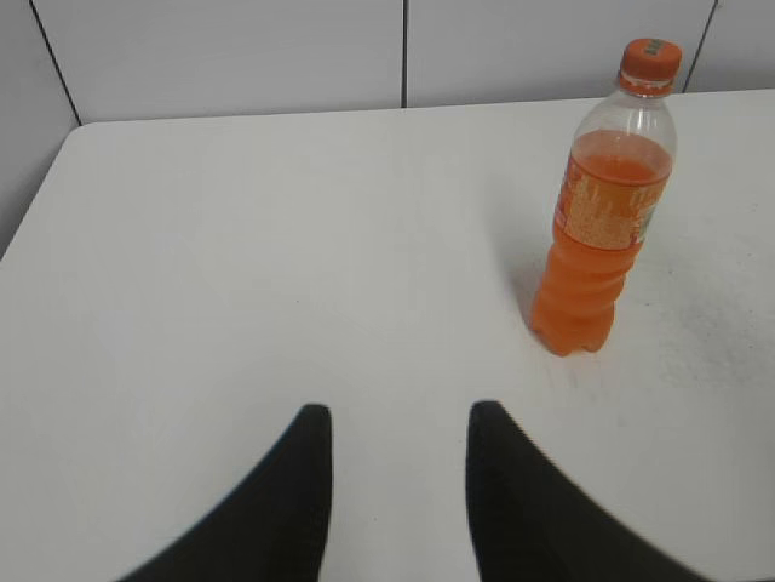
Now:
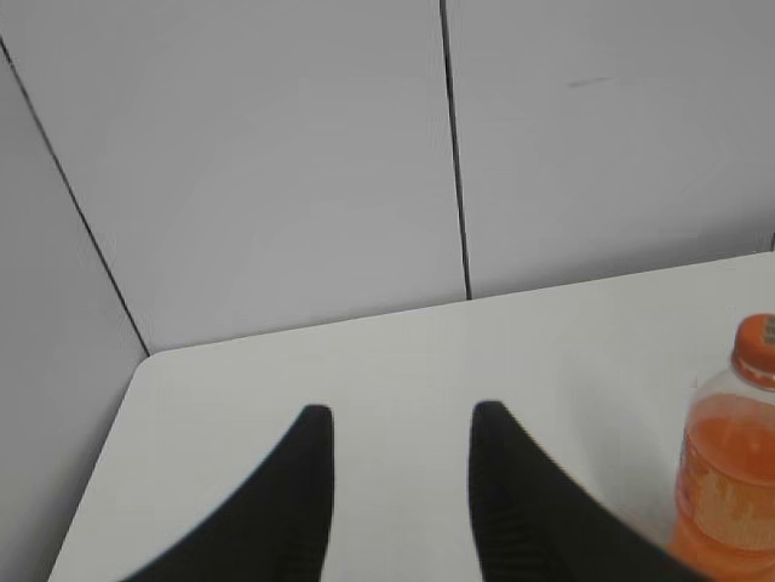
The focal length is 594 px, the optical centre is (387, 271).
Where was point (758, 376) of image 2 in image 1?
[634, 85]
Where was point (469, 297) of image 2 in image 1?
[403, 105]
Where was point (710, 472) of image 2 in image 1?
[582, 176]
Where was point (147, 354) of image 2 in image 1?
[78, 123]
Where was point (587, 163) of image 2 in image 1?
out of view
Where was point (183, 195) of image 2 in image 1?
out of view
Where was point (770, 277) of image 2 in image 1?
[674, 111]
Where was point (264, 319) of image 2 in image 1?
[201, 102]
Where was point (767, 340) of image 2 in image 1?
[647, 52]
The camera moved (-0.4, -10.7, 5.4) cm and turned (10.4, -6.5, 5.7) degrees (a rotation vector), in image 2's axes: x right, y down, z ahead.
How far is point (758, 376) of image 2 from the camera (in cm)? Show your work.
In image 1: (634, 85)
Lens distortion: small
Without the rotation = (634, 85) rotated by (-10.4, 6.5, -5.7) degrees = (689, 165)
Parallax in y = 165 - 376 = -211 px
Pixels from centre = 165 - 271 = -106 px
Depth = (focal length * move down - pixels from centre * move ahead) / parallax = (594 * (-10.7) - (-106) * 5.4) / (-211) = (-6355.8 - (-572.4)) / (-211) = -5783.4 / (-211) = 27.4 cm
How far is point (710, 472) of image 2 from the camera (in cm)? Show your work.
In image 1: (582, 176)
Lens distortion: small
Without the rotation = (582, 176) rotated by (-10.4, 6.5, -5.7) degrees = (651, 260)
Parallax in y = 260 - 472 = -212 px
Pixels from centre = 260 - 271 = -11 px
Depth = (focal length * move down - pixels from centre * move ahead) / parallax = (594 * (-10.7) - (-11) * 5.4) / (-212) = (-6355.8 - (-59.4)) / (-212) = -6296.4 / (-212) = 29.7 cm
